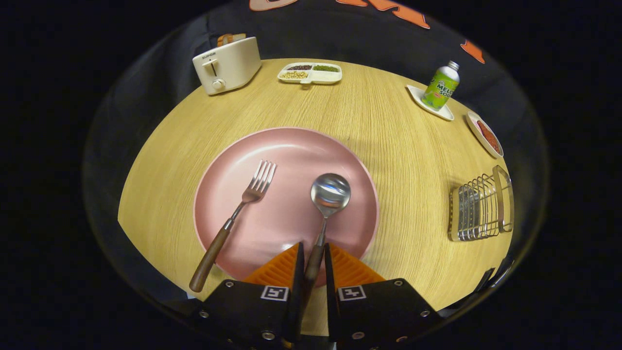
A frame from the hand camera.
| measured depth of the pink plate seen at (291, 146) | 8 inches |
| measured depth of pixel (407, 78) | 15 inches |
| measured depth of the spoon seen at (330, 193) | 7 inches |
| measured depth of pixel (217, 166) | 7 inches |
| measured depth of the fork seen at (255, 188) | 7 inches |
| measured depth of pixel (354, 189) | 7 inches |
